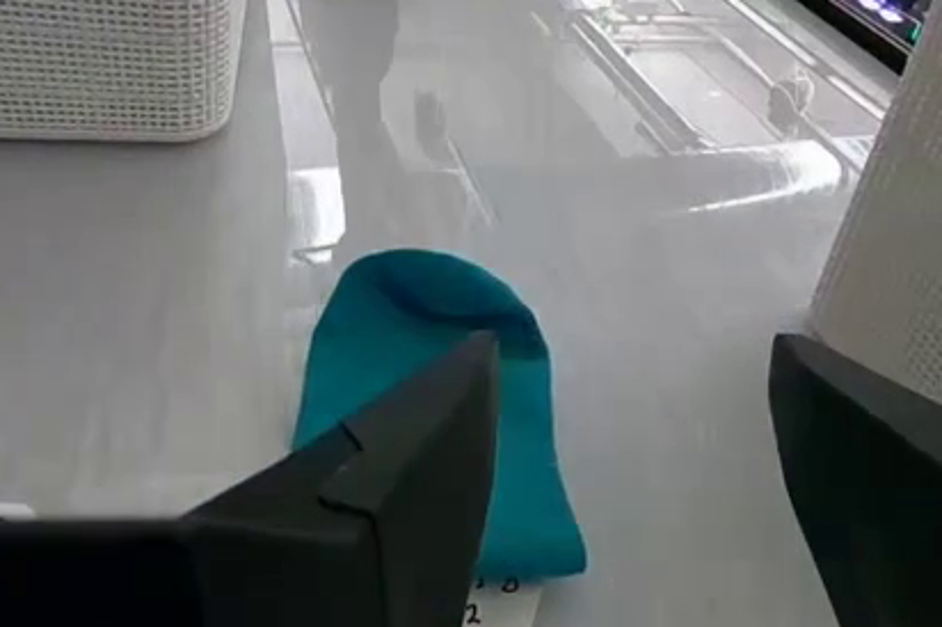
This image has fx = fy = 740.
How far left/right must the TCP travel to sit in line with the paper tag @ column 501, row 602? In millimeters, please.
left by 29mm
Guess how far the paper tag @ column 501, row 602 is from the lens. In millimeters, please.
approximately 199mm
Find the gripper-frame vertical offset from the pointing axis to the paper tag @ column 501, row 602. In millimeters, please.
down by 106mm
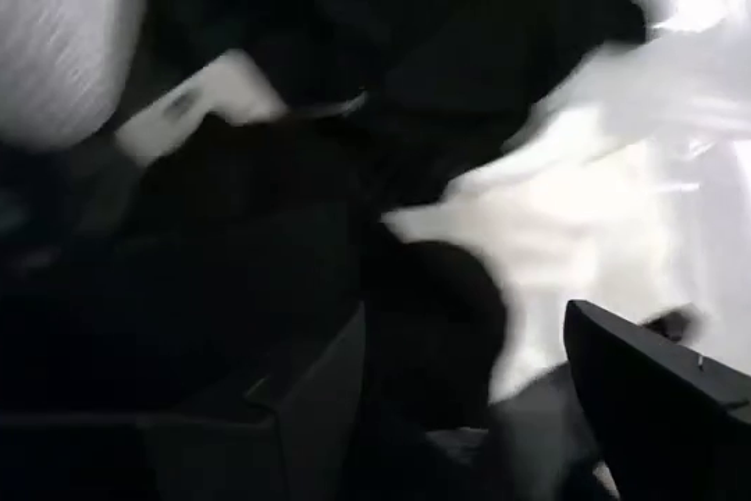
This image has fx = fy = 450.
How far left/right must the TCP travel to sit in line with the grey garment @ column 56, row 42? In millimeters, please.
left by 108mm
Guess how far the grey garment @ column 56, row 42 is from the lens. In millimeters, please.
approximately 119mm
Find the gripper-frame vertical offset from the pointing axis to the grey garment @ column 56, row 42. In millimeters, please.
up by 66mm
